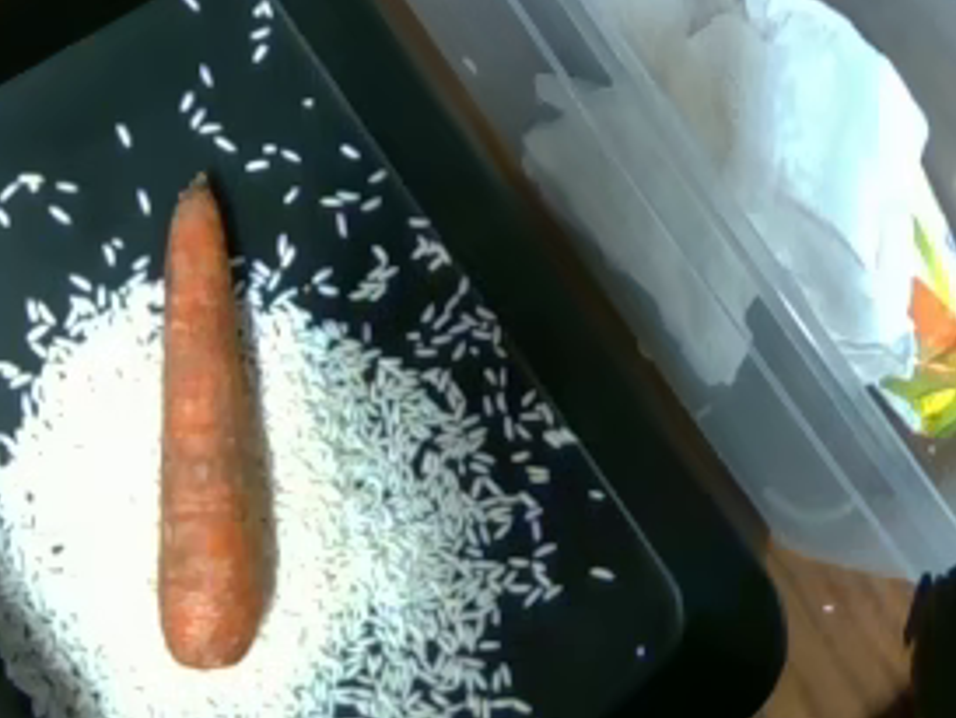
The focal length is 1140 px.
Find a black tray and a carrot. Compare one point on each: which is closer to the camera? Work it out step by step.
Black tray: at (649, 670), depth ≈ 33.6 cm
Carrot: at (208, 495), depth ≈ 29.1 cm
Comparison: 29.1 < 33.6
Answer: carrot
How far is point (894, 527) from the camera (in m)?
0.279
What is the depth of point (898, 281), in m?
0.346
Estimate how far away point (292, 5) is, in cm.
34.7
